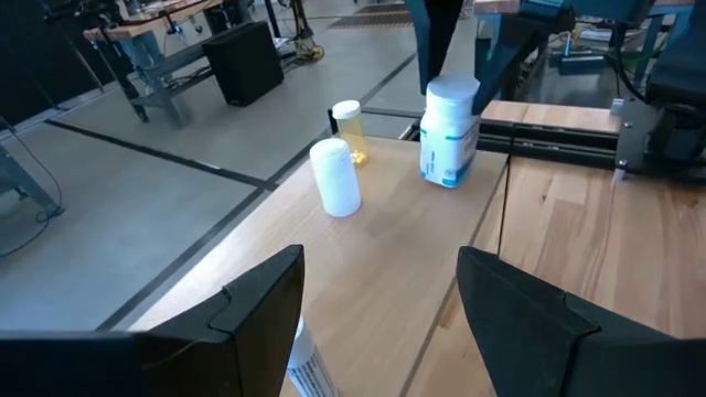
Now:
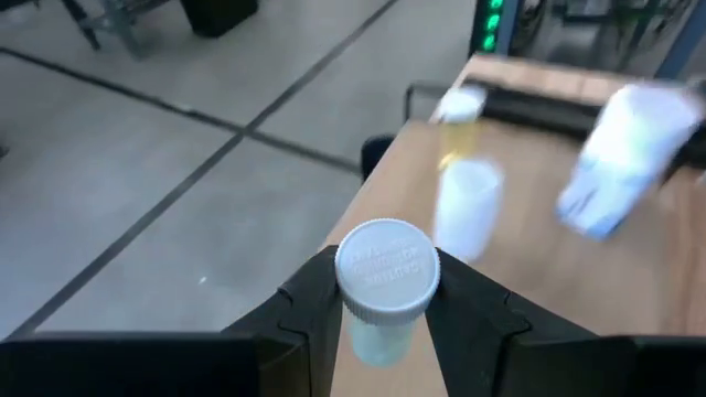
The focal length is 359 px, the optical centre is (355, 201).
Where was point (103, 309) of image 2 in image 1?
hidden
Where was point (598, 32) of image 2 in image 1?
[599, 79]
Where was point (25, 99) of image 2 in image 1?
[83, 167]
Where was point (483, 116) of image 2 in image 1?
hidden
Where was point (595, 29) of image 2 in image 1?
[596, 76]
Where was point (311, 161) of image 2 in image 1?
hidden
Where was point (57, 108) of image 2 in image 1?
[108, 172]
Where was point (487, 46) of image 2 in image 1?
hidden
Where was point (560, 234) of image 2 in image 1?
[424, 190]
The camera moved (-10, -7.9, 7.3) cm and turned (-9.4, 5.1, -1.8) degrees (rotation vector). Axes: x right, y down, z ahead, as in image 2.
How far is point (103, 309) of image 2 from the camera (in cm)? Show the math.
In image 1: hidden, so can't triangulate
Depth by eye ~ 133.0 cm
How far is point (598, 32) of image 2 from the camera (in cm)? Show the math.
In image 1: (599, 79)
Lens distortion: small
With the camera's turn undone = (599, 79) rotated by (9.4, -5.1, 1.8) degrees = (574, 26)
Disparity in x = 574 - 598 = -24 px
Pixels from centre = 574 - 355 = 219 px
Depth = (focal length * move right - pixels from centre * move ahead) / disparity = (359 * (-10) - 219 * 7.3) / (-24) = (-3590 - 1598.7) / (-24) = -5188.7 / (-24) = 216.2 cm
